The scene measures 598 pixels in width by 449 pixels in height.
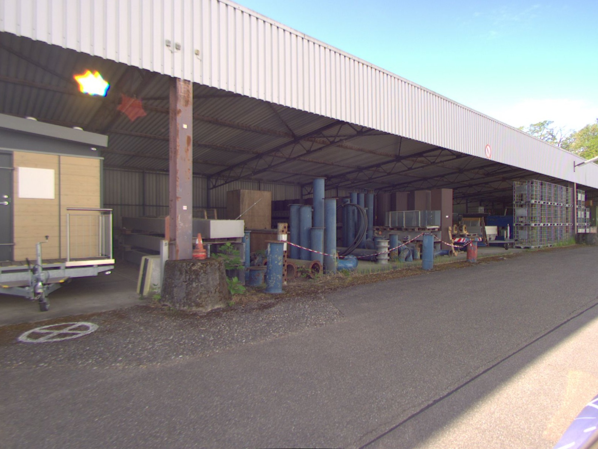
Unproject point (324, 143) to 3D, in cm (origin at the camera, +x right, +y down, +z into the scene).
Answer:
(124, -376, 1783)

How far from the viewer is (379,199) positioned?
17800mm

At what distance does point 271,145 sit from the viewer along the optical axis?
57.6 ft

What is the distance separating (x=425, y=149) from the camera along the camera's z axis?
1967 cm

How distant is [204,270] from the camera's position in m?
5.91

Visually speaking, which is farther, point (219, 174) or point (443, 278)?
point (219, 174)

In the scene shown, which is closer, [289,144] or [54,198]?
[54,198]

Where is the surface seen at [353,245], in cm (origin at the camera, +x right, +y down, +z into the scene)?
(196, 73, 1326)

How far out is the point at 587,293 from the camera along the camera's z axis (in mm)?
7362

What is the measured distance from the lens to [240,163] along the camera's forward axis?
1966 cm

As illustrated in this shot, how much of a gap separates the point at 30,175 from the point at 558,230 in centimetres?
2549

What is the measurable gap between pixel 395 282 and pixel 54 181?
7.39 metres

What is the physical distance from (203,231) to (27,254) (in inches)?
124

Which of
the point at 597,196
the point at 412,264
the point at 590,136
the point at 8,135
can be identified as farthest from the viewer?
the point at 590,136

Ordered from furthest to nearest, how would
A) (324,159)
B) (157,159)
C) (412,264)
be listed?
(324,159)
(157,159)
(412,264)

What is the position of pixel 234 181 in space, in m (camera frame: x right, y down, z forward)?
(-4.15, -2.65, 23.83)

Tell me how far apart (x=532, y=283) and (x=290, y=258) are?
18.9ft

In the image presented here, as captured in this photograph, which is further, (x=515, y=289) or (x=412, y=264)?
(x=412, y=264)

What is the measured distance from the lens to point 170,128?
695 cm

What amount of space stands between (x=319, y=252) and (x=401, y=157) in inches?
526

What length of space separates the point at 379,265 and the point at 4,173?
905 centimetres

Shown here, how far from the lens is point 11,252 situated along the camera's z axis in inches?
268

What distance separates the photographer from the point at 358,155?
2061cm
